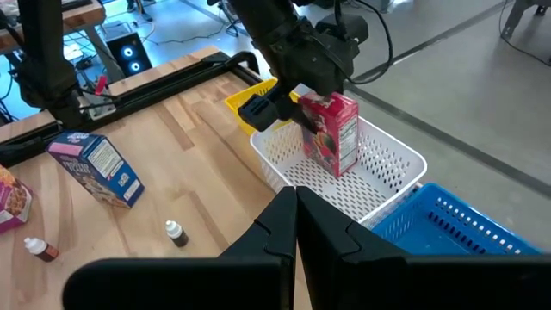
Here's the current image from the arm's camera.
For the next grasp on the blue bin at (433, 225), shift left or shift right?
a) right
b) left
a) right
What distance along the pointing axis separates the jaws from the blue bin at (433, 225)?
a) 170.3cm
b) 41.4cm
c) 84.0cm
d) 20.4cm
d) 20.4cm
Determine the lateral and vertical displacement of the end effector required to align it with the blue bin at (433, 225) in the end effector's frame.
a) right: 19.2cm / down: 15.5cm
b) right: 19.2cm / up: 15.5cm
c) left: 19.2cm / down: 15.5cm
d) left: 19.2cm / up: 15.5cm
a) right: 19.2cm / down: 15.5cm
